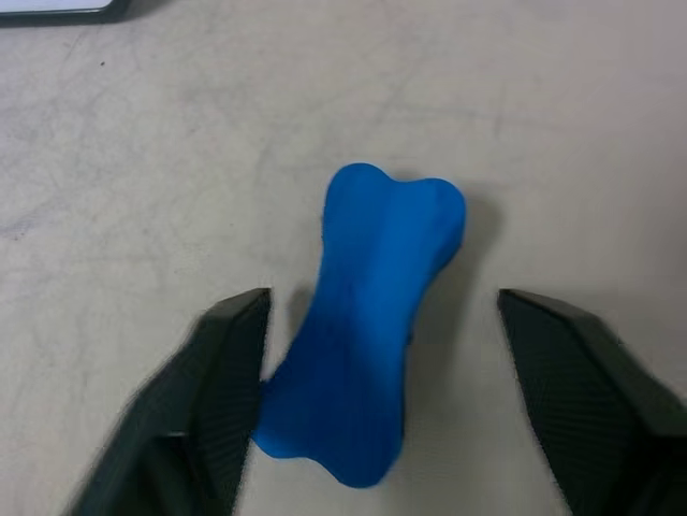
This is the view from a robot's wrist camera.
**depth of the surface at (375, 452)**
The camera is 8.5 cm from the surface at (375, 452).

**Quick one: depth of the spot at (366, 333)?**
Approximately 9.6 cm.

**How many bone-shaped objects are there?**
One

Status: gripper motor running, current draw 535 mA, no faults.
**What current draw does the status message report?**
535 mA

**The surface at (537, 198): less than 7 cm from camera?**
No

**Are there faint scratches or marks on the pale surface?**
Yes

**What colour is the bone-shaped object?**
Blue

